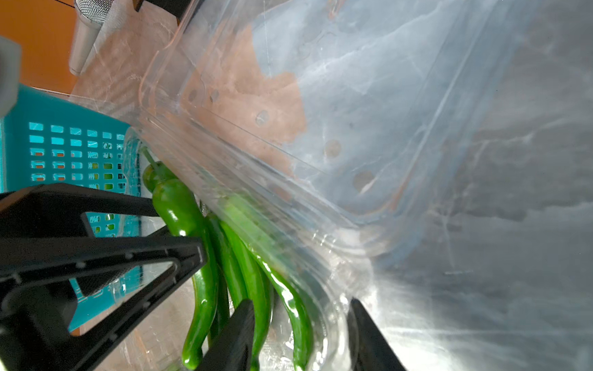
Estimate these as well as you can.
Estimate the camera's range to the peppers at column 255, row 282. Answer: Approximately 13.7 cm.
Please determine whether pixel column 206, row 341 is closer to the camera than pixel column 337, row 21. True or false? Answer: False.
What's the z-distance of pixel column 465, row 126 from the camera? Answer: Approximately 9.0 cm.
